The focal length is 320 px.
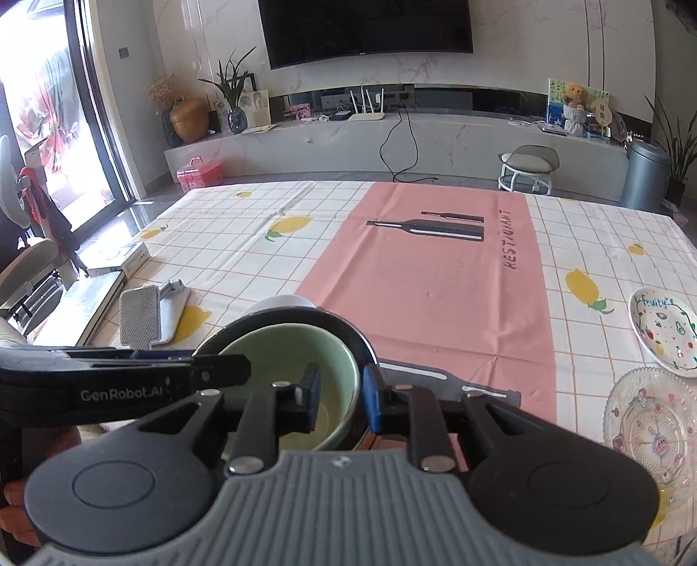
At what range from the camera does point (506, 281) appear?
0.353m

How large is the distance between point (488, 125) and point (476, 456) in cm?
173.9

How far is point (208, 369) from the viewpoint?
14.9 centimetres

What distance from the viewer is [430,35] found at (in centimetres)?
127.2

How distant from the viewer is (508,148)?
1397mm

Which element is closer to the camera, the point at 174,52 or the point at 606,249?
the point at 606,249

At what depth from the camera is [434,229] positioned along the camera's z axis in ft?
1.493

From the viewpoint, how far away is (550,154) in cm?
109.9

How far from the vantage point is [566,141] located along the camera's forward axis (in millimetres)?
1232

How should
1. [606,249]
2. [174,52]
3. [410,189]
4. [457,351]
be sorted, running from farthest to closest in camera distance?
[174,52] → [410,189] → [606,249] → [457,351]

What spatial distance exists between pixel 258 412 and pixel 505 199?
56.9cm

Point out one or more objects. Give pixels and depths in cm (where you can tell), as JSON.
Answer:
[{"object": "green bowl", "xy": [283, 352], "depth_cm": 18.8}, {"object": "clear glass plate", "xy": [650, 430]}, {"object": "painted plate", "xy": [664, 331]}, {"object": "dark bowl", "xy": [349, 333], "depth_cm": 17.8}, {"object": "white box", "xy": [126, 260], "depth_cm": 47.1}, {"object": "book", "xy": [78, 313], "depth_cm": 38.4}]

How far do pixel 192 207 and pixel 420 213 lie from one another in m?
0.500

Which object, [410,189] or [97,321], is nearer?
[97,321]

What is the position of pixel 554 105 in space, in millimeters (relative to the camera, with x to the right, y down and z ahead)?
(1164, -1038, 1296)

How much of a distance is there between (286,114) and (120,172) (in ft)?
4.867

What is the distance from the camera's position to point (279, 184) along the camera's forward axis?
691mm

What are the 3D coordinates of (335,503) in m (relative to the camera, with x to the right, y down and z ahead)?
(-0.001, 0.035, 0.046)
